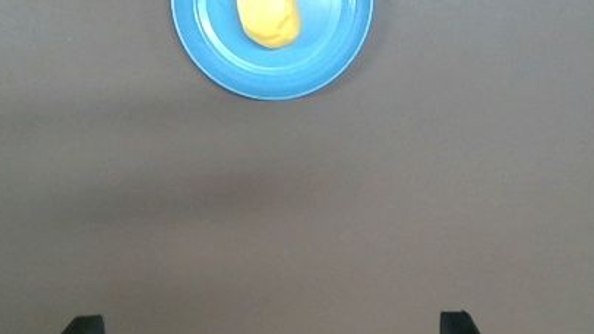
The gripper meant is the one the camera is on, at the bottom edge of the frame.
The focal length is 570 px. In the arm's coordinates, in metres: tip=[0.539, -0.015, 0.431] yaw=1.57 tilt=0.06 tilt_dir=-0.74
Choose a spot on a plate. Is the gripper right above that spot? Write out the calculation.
Plate: pixel (337, 56)
Where the gripper would land: (314, 106)
Gap right in the picture ≈ 0.024 m
Gap up in the picture ≈ 0.053 m
Picture right, in the arm's axes = (cos(yaw), sin(yaw)) = (cos(1.57), sin(1.57)) = (0.001, 1.000)
Picture up, in the arm's axes = (-sin(yaw), cos(yaw)) = (-1.000, 0.001)
Move = gap right × picture right + gap up × picture up = 0.024 × (0.001, 1.000) + 0.053 × (-1.000, 0.001) = (-0.053, 0.024) m
Goal = tip + move = (0.539, -0.015) + (-0.053, 0.024) = (0.486, 0.009) m
Length of the move = √((-0.053)² + 0.024²) = 0.058 m
Lined up (within 0.02 m)? 0.058 ≥ 0.02, so no
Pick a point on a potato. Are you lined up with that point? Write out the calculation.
Potato: pixel (267, 0)
Where the gripper would land: (314, 106)
Gap right in the picture ≈ -0.041 m
Gap up in the picture ≈ 0.107 m
Picture right, in the arm's axes = (cos(yaw), sin(yaw)) = (cos(1.57), sin(1.57)) = (0.001, 1.000)
Picture up, in the arm's axes = (-sin(yaw), cos(yaw)) = (-1.000, 0.001)
Move = gap right × picture right + gap up × picture up = -0.041 × (0.001, 1.000) + 0.107 × (-1.000, 0.001) = (-0.107, -0.041) m
Goal = tip + move = (0.539, -0.015) + (-0.107, -0.041) = (0.432, -0.056) m
Length of the move = √((-0.107)² + (-0.041)²) = 0.115 m
Lined up (within 0.02 m)? 0.115 ≥ 0.02, so no
